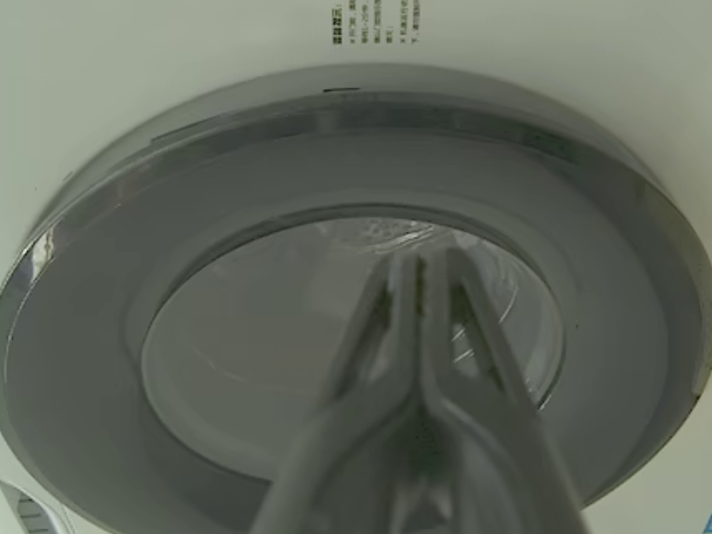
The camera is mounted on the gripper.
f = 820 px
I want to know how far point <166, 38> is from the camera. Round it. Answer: 36cm
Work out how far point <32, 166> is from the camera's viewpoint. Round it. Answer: 41cm
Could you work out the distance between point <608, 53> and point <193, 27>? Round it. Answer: 19cm
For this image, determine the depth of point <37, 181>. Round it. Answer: 41cm
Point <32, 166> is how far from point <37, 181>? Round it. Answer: 1cm
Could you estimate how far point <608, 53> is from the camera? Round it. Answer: 37cm
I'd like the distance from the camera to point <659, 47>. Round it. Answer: 37cm
